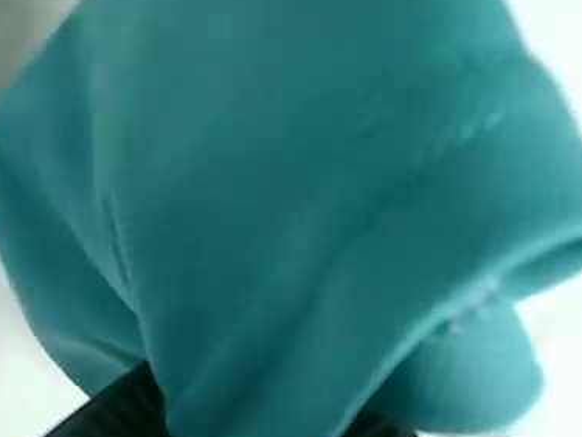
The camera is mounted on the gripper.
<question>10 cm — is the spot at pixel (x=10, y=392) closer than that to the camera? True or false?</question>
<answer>False.</answer>
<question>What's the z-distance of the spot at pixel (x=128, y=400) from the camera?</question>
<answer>11.1 cm.</answer>
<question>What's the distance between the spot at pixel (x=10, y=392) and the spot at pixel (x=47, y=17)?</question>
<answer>13.8 cm.</answer>
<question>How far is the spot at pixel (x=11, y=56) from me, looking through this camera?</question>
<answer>24.7 cm.</answer>
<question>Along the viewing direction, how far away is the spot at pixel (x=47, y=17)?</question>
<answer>25.0 cm.</answer>
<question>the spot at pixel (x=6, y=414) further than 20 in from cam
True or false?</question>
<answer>False.</answer>
